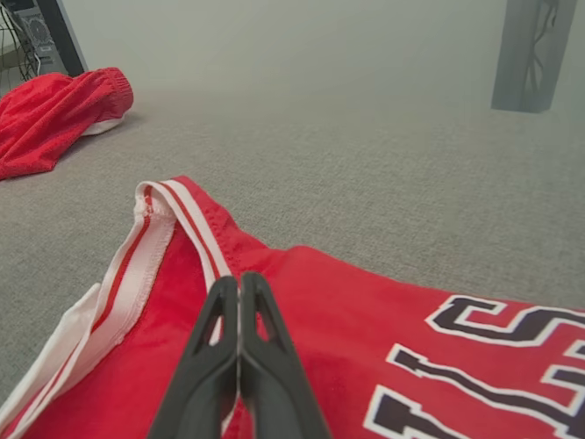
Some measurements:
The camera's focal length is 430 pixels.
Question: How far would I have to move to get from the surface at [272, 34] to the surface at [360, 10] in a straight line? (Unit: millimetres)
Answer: 161 mm.

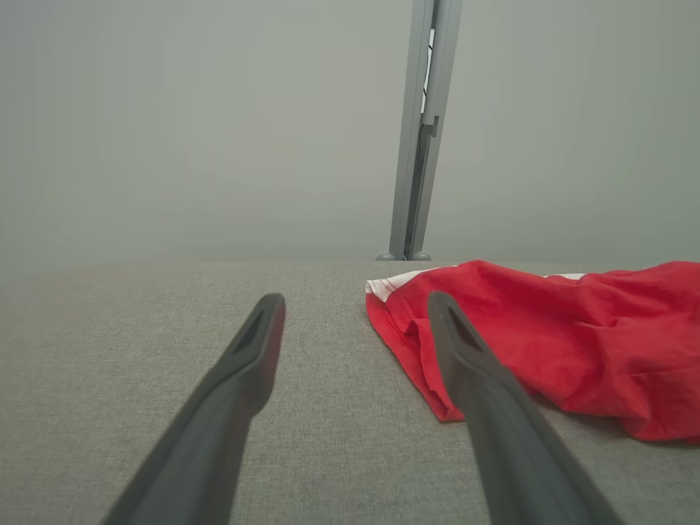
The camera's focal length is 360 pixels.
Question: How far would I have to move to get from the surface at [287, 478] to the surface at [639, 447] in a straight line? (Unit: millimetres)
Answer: 206 mm.

